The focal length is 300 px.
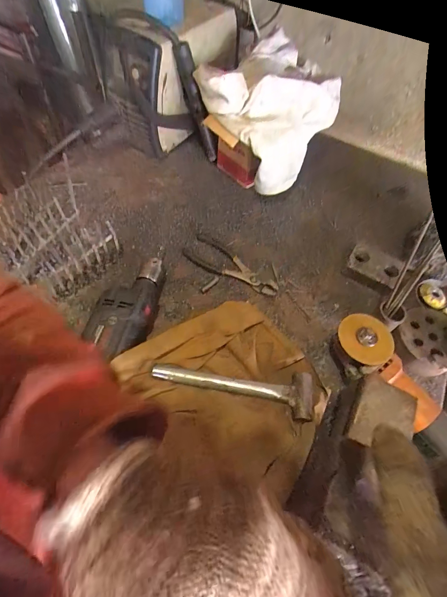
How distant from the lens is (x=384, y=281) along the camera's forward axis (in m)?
0.573

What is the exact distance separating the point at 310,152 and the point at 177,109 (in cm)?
30.8

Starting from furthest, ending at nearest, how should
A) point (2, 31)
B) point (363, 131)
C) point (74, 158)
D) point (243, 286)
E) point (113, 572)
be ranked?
point (2, 31) → point (363, 131) → point (74, 158) → point (243, 286) → point (113, 572)

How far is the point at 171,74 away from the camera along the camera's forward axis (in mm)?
546

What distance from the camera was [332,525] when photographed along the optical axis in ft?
0.784

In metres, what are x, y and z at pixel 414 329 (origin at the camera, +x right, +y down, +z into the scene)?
(0.312, 0.050, 0.497)

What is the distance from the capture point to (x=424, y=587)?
0.143 m

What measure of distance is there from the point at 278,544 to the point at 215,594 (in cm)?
3.2

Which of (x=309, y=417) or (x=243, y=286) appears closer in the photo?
(x=309, y=417)

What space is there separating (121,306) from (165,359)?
0.348 ft

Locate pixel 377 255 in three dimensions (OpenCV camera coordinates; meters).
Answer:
(0.296, -0.082, 0.584)

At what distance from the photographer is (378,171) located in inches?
26.81

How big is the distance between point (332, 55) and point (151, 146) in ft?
1.575

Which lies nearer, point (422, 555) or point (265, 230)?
point (422, 555)

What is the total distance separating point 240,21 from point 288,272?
530 mm

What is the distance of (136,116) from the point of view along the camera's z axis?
60.7 cm

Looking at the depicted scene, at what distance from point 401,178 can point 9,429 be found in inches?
31.99

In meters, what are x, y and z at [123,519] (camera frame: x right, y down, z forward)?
(-0.045, 0.099, 0.137)

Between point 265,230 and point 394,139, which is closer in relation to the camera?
point 265,230

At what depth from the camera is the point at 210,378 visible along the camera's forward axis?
18.08 inches

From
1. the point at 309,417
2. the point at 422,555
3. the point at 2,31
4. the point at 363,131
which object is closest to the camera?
the point at 422,555

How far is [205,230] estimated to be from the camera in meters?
0.629

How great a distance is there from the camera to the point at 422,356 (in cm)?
47.7
